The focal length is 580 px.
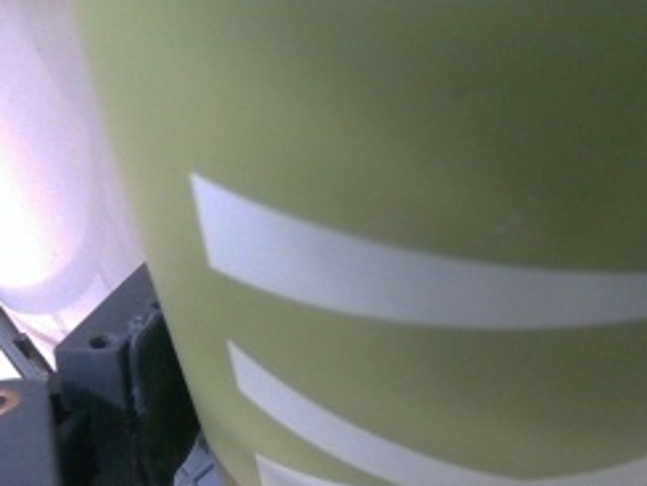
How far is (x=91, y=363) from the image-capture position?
0.221 feet

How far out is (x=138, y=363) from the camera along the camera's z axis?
7.1 cm

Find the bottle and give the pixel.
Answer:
(505, 112)

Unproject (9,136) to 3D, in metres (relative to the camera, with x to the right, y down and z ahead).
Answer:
(-0.057, -0.020, 0.109)

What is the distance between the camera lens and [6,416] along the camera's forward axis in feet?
0.208

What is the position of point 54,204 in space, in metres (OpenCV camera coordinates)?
(-0.053, -0.008, 0.120)

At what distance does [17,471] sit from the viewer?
0.056 metres

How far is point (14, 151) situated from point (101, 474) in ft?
0.219

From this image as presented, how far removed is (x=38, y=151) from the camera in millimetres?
111

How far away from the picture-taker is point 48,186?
0.382ft

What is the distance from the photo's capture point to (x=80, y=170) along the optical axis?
0.114m

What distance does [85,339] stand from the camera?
0.069 meters
